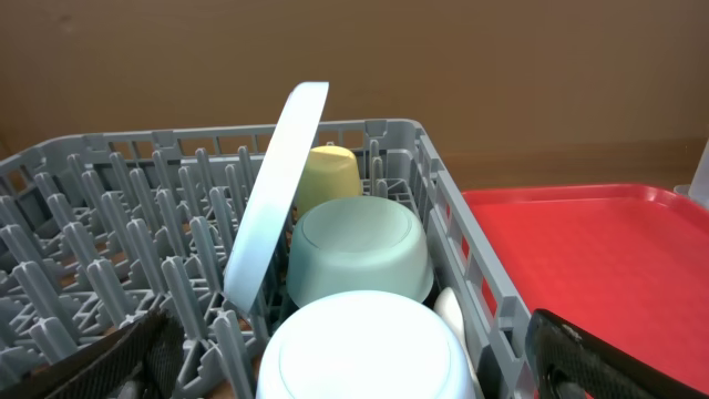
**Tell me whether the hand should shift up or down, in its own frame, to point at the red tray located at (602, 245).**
down

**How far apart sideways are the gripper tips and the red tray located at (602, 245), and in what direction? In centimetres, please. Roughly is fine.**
27 cm right

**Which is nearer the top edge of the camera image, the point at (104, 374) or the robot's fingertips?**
the robot's fingertips

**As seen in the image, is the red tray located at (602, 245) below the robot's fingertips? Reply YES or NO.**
NO

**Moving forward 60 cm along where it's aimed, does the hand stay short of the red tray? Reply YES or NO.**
NO

